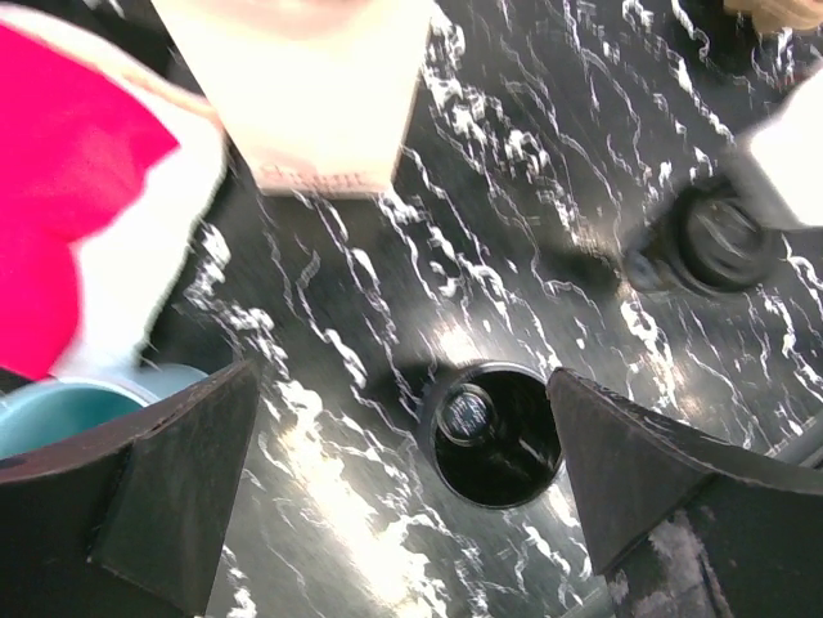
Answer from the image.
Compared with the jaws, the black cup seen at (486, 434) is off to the right.
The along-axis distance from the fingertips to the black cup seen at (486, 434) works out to 10 cm.
